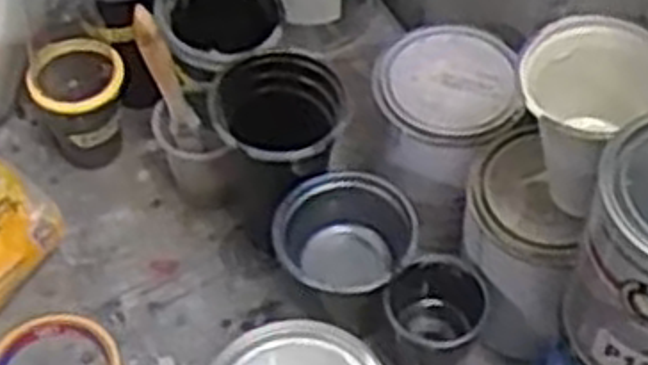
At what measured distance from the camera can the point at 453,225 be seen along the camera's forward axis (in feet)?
2.88

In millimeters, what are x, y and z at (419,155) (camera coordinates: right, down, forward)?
(66, -18, 839)

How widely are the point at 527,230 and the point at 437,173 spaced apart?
94 mm

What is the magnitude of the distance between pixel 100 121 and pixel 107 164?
39 mm

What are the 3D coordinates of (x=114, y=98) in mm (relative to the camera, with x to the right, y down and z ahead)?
(-160, -64, 935)

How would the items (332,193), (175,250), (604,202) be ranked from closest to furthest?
(604,202), (332,193), (175,250)

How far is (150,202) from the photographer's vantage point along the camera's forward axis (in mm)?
960

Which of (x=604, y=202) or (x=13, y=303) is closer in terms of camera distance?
(x=604, y=202)

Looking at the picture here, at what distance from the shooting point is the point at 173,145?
911 millimetres

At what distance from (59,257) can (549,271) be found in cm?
37.5

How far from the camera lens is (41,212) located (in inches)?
35.76

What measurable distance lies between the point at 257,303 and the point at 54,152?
219 mm

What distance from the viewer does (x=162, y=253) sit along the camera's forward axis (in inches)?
36.66

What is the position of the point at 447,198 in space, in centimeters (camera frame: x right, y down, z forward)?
(8.8, 1.1, 86.4)

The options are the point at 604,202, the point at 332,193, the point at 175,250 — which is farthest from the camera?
the point at 175,250

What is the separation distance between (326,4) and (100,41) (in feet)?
0.63

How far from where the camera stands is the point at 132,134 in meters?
0.99

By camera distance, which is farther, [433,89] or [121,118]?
[121,118]

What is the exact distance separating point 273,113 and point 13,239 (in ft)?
0.70

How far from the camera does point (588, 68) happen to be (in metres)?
0.72

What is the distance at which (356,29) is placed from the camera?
1.05 meters

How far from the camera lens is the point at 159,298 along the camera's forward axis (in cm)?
90.7
